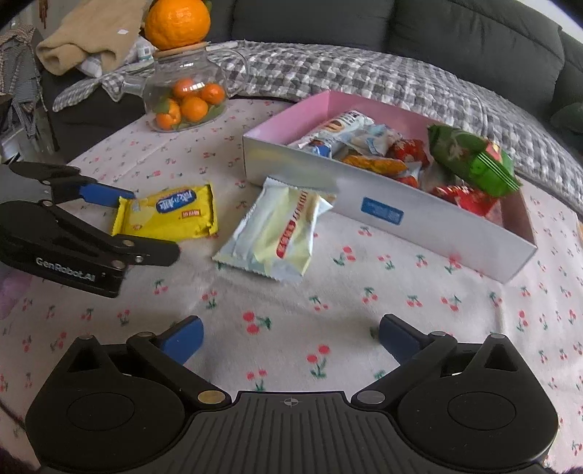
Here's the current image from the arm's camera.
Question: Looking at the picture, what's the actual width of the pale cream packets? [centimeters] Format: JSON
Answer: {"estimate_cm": 5.3}

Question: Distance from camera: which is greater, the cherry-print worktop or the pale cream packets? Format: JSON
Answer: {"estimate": "pale cream packets"}

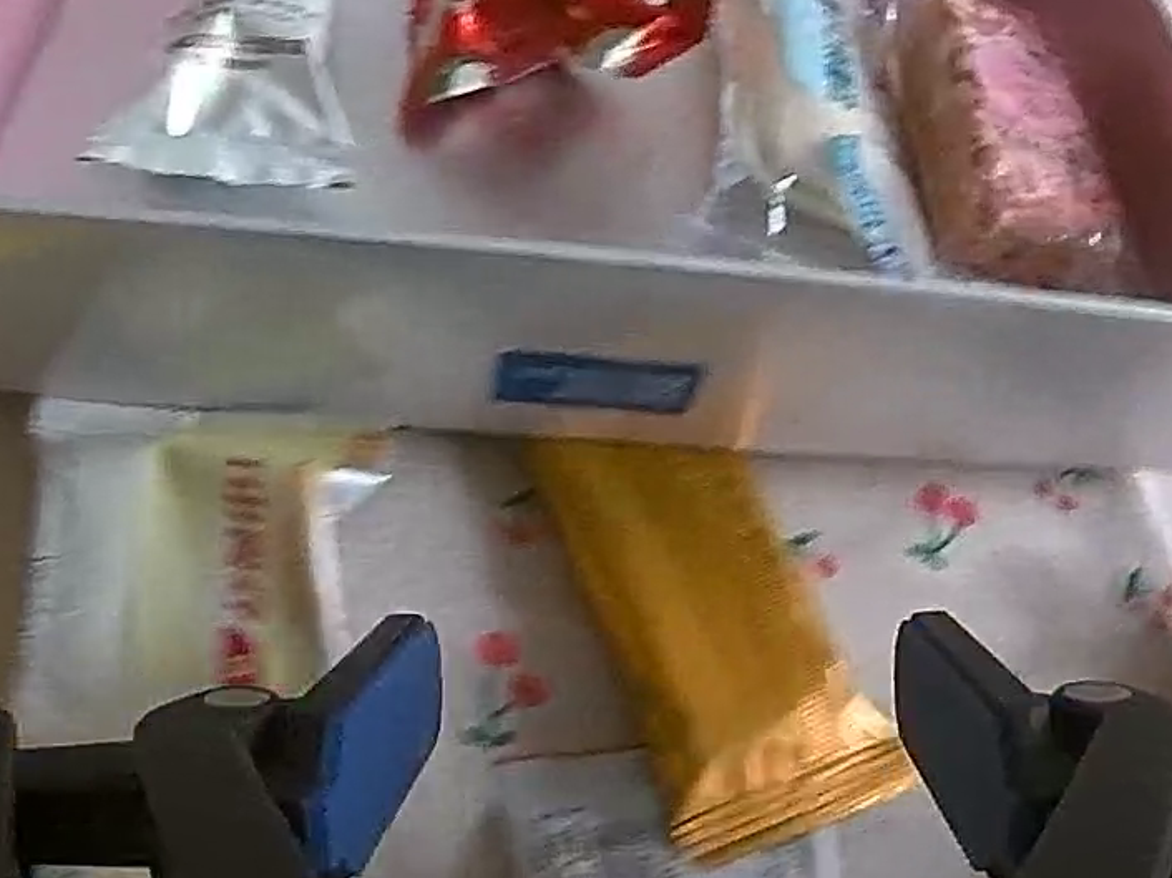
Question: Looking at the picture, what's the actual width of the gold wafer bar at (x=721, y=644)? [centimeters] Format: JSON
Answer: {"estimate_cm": 3.4}

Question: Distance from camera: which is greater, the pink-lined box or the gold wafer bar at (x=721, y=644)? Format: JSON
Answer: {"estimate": "pink-lined box"}

